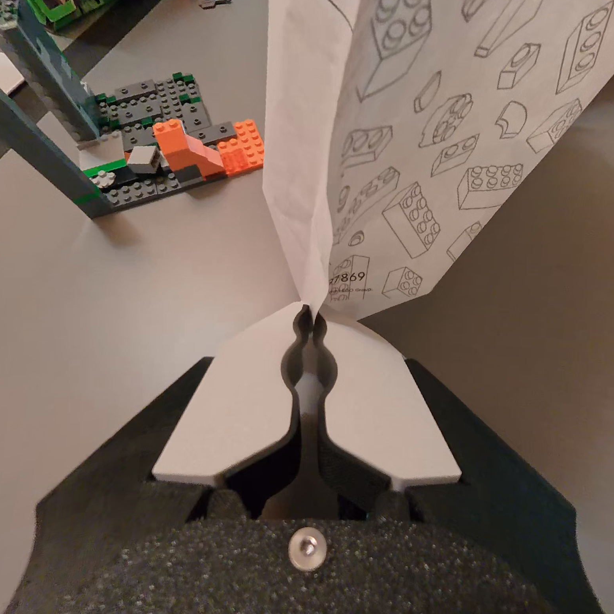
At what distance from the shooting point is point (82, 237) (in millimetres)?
216

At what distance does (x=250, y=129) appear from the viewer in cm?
24.7

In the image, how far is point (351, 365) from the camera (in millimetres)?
91

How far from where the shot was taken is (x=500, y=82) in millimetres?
83

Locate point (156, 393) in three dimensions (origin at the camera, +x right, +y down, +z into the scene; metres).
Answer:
(-0.078, 0.045, 0.162)

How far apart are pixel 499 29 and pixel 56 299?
0.23 meters

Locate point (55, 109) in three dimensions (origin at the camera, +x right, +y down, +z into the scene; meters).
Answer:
(-0.167, -0.130, 0.226)

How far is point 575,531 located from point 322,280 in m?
0.14

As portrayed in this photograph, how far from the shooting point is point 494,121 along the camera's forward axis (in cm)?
9.1

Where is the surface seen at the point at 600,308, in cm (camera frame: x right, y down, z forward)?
(15.4, 0.2, 16.4)

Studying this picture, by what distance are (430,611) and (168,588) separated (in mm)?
36

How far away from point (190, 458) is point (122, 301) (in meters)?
0.15

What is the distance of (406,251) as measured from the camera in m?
0.11

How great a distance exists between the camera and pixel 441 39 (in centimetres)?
7.1

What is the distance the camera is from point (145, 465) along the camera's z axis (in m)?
0.06

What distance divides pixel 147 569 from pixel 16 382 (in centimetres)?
18.3

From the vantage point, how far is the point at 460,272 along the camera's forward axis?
182 mm
